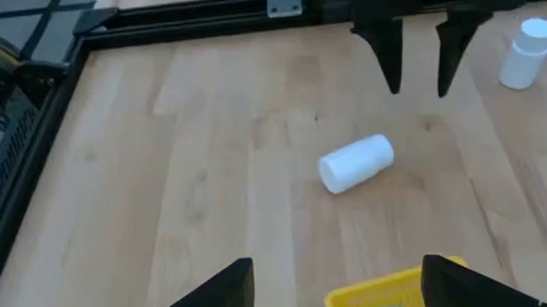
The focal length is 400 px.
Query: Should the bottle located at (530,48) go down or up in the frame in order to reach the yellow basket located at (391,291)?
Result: Down
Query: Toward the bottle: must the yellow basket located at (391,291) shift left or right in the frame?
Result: Right
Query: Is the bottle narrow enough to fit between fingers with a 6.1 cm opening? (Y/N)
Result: Y
